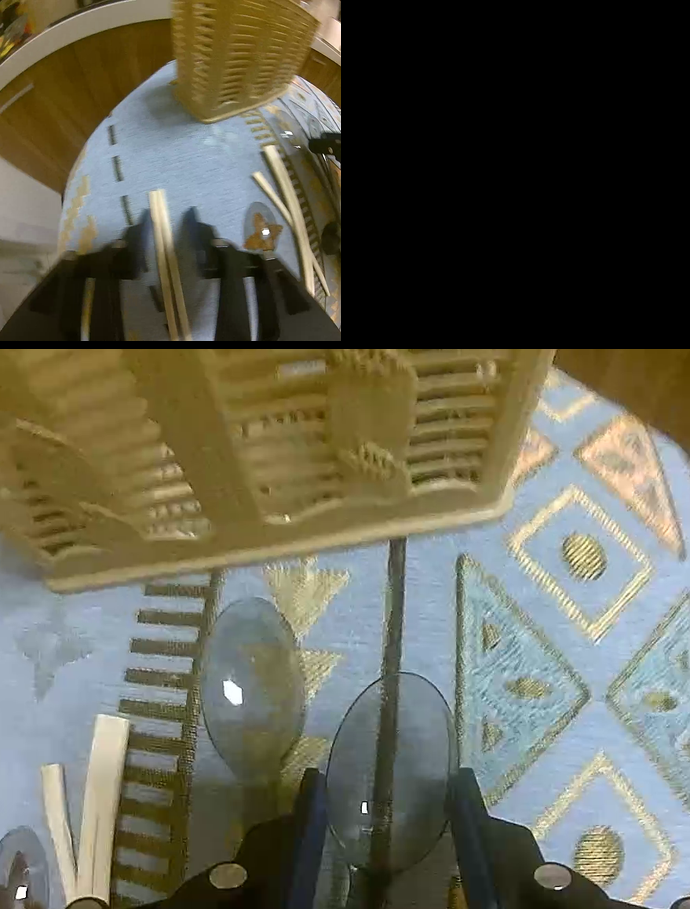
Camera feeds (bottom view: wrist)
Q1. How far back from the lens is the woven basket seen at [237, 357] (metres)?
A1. Roughly 0.090 metres from the viewpoint.

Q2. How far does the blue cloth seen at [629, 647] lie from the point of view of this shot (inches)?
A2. Approximately 5.5 inches.

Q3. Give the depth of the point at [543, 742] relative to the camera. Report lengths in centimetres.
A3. Roughly 13.2 centimetres.

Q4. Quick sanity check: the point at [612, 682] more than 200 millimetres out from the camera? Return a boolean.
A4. False

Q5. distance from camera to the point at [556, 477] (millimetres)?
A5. Looks like 168 millimetres.

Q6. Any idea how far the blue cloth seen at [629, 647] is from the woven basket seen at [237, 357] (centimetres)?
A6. approx 14.2 centimetres

